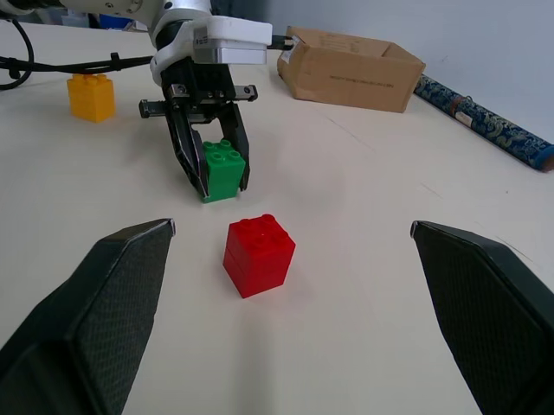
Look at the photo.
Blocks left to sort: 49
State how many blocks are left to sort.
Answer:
49 blocks
what is distance of the point at column 331, row 96 to the camera
Answer:
I'd say 53.7 cm.
Who is nearer to the camera, the point at column 366, row 98 or the red cube located at column 257, row 255?
Answer:
The red cube located at column 257, row 255 is nearer.
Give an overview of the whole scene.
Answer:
A red toy block sits between the dark jaws of the near gripper, while another robot gripper farther back is around a green block. A yellow-orange block is off to the left. A cardboard box and a patterned blue roll lie toward the back right.
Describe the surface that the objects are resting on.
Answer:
The objects are on a smooth, off-white tabletop.
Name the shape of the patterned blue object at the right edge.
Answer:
A long cylinder
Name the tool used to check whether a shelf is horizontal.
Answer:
A spirit level
